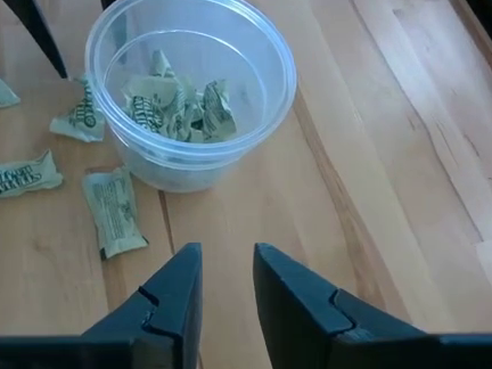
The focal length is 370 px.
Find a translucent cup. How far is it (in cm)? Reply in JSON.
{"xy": [219, 41], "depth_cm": 22.6}
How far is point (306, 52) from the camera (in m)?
0.32
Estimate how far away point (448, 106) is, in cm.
32.1
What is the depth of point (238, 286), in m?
0.23
